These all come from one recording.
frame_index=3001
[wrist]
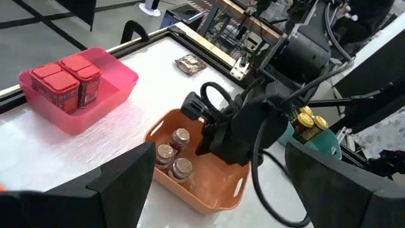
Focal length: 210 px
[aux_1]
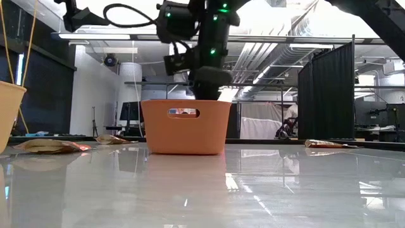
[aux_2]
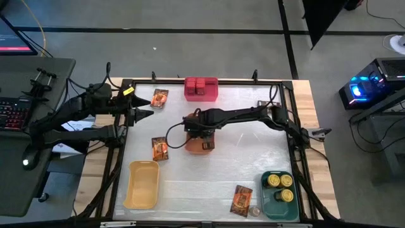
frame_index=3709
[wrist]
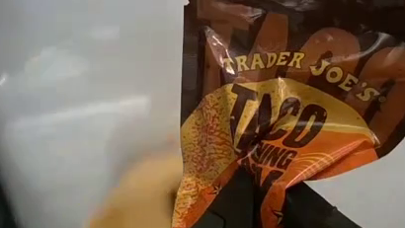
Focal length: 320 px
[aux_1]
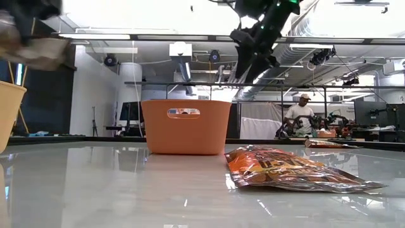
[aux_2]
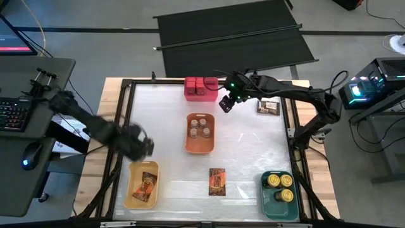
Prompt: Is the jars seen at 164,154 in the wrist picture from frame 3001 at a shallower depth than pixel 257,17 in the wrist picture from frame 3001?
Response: yep

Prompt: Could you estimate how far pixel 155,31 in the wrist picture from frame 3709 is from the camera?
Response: roughly 24.1 cm

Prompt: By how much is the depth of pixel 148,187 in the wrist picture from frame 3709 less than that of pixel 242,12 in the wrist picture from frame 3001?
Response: 128.6 cm

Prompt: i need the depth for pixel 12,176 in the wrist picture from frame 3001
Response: roughly 29.9 cm

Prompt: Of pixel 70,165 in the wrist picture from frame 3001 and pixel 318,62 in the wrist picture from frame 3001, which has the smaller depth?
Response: pixel 318,62 in the wrist picture from frame 3001

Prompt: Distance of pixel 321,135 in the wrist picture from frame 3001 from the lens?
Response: roughly 70.6 cm

